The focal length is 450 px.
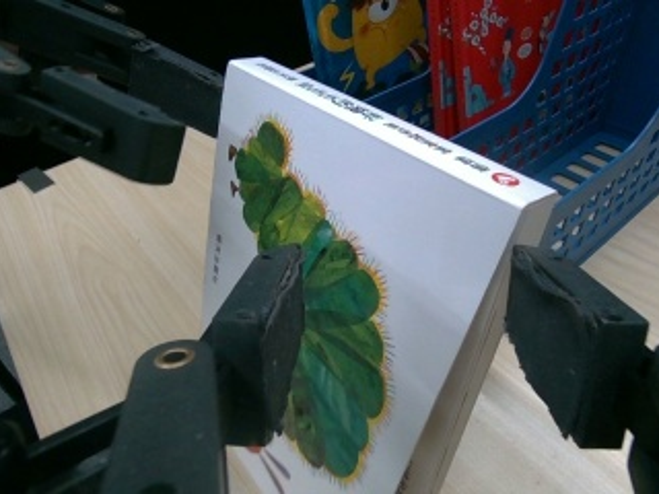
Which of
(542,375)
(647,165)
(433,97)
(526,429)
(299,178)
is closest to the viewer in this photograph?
(542,375)

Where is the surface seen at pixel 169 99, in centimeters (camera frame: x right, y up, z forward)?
(-6.3, 5.9, 18.3)

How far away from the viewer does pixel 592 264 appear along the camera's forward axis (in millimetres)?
305

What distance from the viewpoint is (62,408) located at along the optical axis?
0.28m

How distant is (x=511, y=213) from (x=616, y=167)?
0.703 feet

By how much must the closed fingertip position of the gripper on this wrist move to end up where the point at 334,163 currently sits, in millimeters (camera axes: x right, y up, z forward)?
(-16, 30, 17)

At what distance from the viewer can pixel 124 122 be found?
0.14m

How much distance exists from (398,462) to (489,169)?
0.09 m

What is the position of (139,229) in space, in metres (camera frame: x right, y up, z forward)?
(-0.162, 0.015, 0.397)

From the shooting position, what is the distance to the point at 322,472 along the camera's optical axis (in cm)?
17.1

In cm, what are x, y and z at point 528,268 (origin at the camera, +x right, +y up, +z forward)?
(3.8, -0.4, 8.3)

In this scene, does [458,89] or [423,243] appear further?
[458,89]

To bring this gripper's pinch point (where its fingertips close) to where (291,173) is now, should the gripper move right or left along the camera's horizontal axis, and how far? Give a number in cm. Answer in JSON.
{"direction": "left", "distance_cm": 3.1}

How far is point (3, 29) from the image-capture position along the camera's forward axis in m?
0.17

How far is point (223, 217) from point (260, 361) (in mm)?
126

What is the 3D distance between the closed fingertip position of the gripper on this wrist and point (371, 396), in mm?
49

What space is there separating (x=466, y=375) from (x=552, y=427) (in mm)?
156

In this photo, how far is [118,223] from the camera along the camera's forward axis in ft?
1.34

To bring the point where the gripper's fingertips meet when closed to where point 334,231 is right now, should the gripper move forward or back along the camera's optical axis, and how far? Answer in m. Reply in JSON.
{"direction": "forward", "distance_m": 0.021}

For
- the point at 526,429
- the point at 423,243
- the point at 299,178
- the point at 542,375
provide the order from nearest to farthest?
the point at 542,375, the point at 423,243, the point at 299,178, the point at 526,429

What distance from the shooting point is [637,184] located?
295 millimetres

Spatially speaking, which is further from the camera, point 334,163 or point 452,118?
point 452,118

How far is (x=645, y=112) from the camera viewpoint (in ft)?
1.25

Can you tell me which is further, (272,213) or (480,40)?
(480,40)

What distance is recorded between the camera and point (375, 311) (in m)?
0.12

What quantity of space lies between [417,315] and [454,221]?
2.7 cm

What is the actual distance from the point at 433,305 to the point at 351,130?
0.05m
